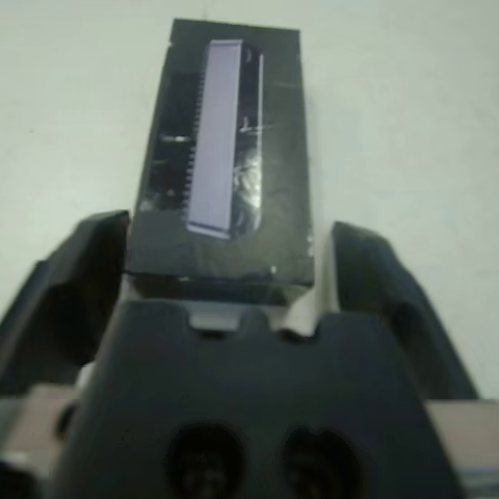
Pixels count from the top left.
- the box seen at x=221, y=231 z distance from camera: 8.9 cm
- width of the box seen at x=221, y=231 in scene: 5.2 cm
